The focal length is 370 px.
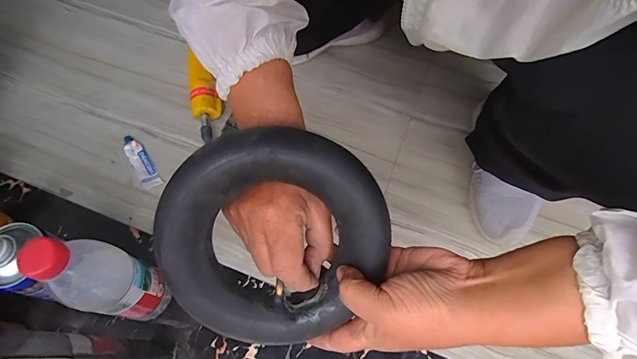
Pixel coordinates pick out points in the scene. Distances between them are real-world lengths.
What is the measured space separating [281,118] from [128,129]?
0.395 m

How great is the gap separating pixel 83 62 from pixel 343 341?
67.0cm

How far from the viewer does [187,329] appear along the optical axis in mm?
481

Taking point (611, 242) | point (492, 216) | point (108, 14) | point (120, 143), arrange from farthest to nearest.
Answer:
point (108, 14)
point (120, 143)
point (492, 216)
point (611, 242)

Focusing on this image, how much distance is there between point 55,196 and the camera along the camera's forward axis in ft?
1.826

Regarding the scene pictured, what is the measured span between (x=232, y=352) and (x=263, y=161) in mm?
324

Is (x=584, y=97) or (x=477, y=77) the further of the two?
(x=477, y=77)

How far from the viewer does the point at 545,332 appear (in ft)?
0.745

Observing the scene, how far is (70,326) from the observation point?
48.3 centimetres

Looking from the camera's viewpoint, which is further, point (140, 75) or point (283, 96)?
point (140, 75)

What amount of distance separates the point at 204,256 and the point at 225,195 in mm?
50

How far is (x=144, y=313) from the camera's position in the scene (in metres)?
0.439

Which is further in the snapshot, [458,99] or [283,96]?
[458,99]

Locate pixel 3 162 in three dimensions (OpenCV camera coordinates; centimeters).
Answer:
(-48.8, -2.6, 58.0)

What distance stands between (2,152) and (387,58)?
654mm

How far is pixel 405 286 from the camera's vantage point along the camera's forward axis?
245 mm

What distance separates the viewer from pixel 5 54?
671 mm

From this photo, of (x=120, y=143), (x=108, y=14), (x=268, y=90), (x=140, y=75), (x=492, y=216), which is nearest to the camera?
(x=268, y=90)

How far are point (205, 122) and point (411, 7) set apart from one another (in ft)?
1.406

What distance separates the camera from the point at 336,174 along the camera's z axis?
0.838 ft

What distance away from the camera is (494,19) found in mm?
215

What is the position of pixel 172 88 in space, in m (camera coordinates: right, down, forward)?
(-0.247, -0.155, 0.636)

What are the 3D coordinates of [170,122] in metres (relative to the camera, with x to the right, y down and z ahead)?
(-0.237, -0.091, 0.602)
